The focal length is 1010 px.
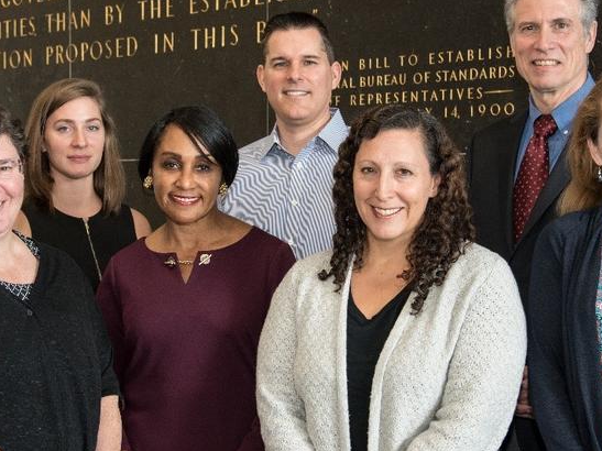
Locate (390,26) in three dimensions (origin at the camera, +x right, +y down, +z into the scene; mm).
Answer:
(355, -794, 4059)

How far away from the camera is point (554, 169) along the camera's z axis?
2.62 metres

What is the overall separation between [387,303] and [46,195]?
1400mm

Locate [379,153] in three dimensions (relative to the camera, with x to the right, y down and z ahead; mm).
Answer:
(164, -152, 2145)

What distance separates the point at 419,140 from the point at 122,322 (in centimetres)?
89

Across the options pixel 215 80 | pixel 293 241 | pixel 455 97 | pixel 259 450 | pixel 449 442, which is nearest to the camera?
pixel 449 442

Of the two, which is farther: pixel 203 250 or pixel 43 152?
pixel 43 152

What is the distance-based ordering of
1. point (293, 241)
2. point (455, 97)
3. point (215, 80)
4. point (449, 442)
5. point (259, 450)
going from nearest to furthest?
point (449, 442)
point (259, 450)
point (293, 241)
point (455, 97)
point (215, 80)

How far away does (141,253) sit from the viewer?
2.56 metres

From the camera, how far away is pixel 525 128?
2.85 metres

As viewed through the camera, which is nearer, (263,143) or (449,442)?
(449,442)

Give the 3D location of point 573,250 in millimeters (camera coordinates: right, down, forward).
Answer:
(572, 52, 2167)

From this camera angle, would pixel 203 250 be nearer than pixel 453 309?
No

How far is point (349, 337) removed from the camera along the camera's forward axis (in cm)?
211

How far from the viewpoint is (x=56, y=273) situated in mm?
2189

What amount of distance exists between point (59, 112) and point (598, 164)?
1.65m

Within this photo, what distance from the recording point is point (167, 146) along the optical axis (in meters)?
2.51

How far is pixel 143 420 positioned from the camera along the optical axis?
246cm

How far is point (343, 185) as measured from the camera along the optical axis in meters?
2.23

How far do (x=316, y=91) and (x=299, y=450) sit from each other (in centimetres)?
135

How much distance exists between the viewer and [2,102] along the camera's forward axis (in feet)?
18.3

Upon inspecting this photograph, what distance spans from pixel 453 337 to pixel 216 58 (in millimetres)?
2915

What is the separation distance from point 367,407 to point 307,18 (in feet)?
4.90
